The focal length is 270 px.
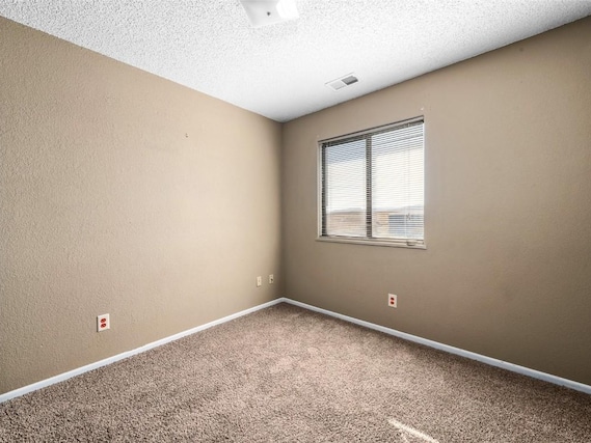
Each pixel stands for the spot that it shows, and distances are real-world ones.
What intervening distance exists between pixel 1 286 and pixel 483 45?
3.75 meters

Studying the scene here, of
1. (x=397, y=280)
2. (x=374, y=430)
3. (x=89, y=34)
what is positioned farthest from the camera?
(x=397, y=280)

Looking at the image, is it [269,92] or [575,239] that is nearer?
[575,239]

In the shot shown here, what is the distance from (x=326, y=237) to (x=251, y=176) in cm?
118

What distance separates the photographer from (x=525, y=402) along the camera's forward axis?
1.74 meters

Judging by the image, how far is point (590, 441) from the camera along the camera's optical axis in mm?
1462

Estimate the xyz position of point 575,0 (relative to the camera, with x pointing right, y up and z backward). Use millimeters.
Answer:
(1661, 1317, -1688)

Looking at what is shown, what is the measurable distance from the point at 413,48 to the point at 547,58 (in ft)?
2.88

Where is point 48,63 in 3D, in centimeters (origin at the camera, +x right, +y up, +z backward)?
(-174, 111, -178)

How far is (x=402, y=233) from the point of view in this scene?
2698 millimetres

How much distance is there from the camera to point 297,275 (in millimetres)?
3539

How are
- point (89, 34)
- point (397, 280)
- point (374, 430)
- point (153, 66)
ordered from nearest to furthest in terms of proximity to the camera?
point (374, 430) < point (89, 34) < point (153, 66) < point (397, 280)

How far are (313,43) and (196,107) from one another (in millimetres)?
1341

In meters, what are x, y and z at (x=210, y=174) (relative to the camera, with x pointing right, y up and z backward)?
(-0.92, 0.50, -2.83)

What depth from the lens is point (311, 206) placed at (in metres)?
3.37

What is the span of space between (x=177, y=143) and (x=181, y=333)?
6.08 feet

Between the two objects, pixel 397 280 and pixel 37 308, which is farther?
pixel 397 280

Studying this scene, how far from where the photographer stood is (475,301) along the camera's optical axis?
225 cm

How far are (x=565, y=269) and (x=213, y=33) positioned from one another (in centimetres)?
290

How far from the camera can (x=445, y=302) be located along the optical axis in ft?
7.87

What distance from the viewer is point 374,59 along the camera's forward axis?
7.31ft

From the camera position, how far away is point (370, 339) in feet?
8.48

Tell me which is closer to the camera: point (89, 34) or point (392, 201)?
point (89, 34)
